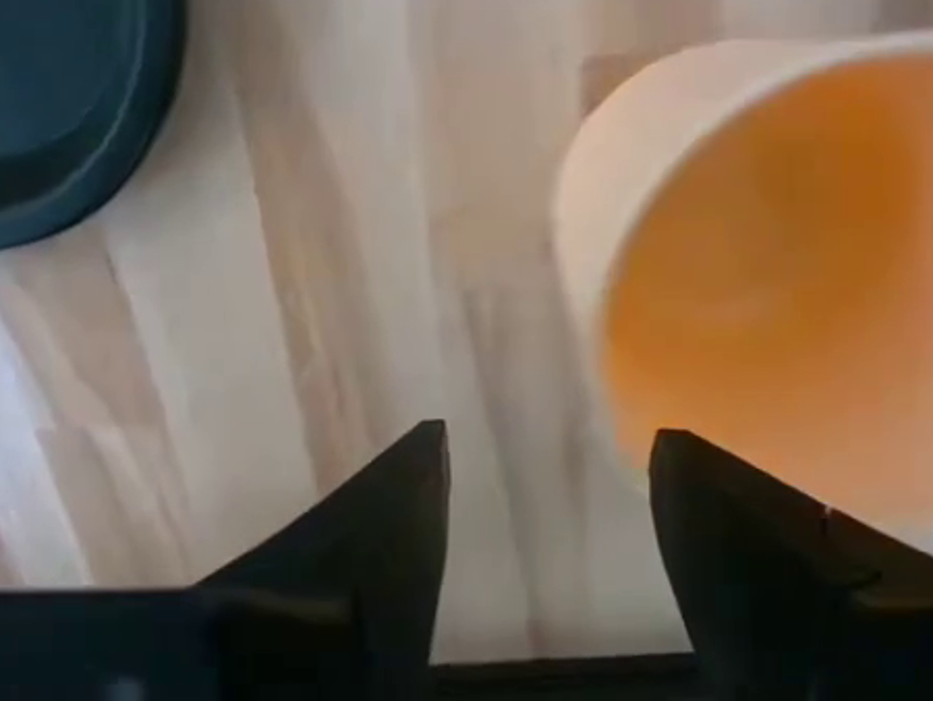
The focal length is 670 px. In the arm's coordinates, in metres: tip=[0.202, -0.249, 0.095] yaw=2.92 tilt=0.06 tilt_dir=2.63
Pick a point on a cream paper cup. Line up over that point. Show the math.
Cream paper cup: at (857, 266)
Spot straight below the gripper: (501, 270)
Offset right in the picture ≈ 0.105 m
Offset up in the picture ≈ 0.004 m
Picture right, in the arm's axes = (cos(yaw), sin(yaw)) = (cos(2.92), sin(2.92)) = (-0.976, 0.220)
Picture up, in the arm's axes = (-sin(yaw), cos(yaw)) = (-0.220, -0.976)
Move = offset right * picture right + offset up * picture up = 0.105 * (-0.976, 0.220) + 0.004 * (-0.220, -0.976) = (-0.103, 0.019) m
Goal = tip + move = (0.202, -0.249) + (-0.103, 0.019) = (0.099, -0.230) m
Length of the move = sqrt((-0.103)^2 + 0.019^2) = 0.105 m
Already lined up (within 0.02 m)? 0.105 >= 0.02, so no
